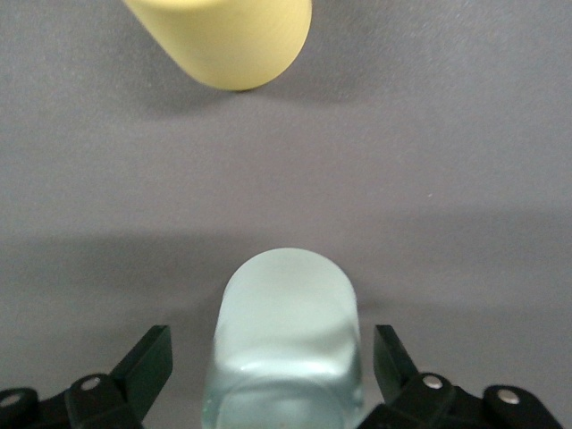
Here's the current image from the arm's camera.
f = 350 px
Check: the point at (x=19, y=408) nearer than 9 inches to camera? Format: JSON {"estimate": true}
Is the distance from the camera to the pale grey-green cup at pixel (x=288, y=345) smaller than the distance from the camera to the point at (x=297, y=171)? Format: JSON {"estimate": true}
Could you estimate how much farther the point at (x=432, y=26) is from the camera than the point at (x=264, y=29)? Give it in inches. Format: JSON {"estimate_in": 2.0}
Is the point at (x=171, y=124) further back in the scene than the point at (x=357, y=391)? Format: JSON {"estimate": true}
does the point at (x=207, y=388) sit further than 2.1 inches away from the lens
Format: JSON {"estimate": true}
